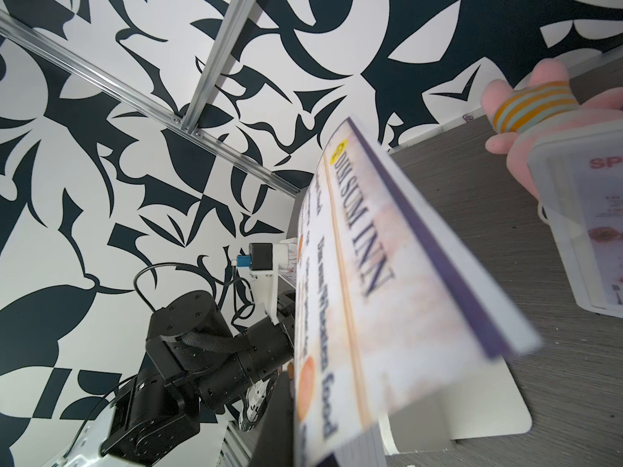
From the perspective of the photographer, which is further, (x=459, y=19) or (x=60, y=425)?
(x=60, y=425)

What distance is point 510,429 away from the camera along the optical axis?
29.9 cm

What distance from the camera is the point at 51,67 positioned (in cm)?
60.5

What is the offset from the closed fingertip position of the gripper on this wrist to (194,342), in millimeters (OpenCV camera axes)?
(-108, 44, 146)

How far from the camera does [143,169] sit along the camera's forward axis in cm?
69.9

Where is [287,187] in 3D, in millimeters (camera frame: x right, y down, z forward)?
(-89, -155, 950)

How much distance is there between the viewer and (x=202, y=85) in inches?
22.49

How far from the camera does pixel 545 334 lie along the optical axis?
1.007 ft

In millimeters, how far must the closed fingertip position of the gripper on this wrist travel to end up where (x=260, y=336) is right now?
226

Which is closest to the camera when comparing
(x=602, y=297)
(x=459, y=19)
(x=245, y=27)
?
(x=602, y=297)

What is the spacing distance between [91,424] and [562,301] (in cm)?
55.2

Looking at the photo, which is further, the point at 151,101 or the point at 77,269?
the point at 151,101

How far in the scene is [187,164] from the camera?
77.0 centimetres

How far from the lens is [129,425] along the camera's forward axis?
0.258 m

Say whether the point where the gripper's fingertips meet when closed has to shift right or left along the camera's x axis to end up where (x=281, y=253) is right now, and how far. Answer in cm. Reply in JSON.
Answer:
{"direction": "left", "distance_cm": 3.5}

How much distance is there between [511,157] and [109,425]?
0.544m

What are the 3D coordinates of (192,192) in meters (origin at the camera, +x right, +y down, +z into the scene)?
(-0.358, -0.115, 0.773)

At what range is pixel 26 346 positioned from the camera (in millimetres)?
530

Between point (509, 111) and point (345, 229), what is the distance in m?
0.406

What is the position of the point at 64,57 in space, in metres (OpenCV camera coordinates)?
(-0.589, -0.393, 0.602)

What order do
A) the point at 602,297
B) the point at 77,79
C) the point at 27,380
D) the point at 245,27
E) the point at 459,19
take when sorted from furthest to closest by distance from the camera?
1. the point at 77,79
2. the point at 27,380
3. the point at 245,27
4. the point at 459,19
5. the point at 602,297

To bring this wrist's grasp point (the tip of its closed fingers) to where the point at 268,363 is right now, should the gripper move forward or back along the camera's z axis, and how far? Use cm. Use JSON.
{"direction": "forward", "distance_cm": 20.0}

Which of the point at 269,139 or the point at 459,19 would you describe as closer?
the point at 459,19

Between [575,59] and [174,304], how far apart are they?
62.1cm

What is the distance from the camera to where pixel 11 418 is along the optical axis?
1.662 feet

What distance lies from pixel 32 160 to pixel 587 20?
101.8cm

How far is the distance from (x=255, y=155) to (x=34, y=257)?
0.587 meters
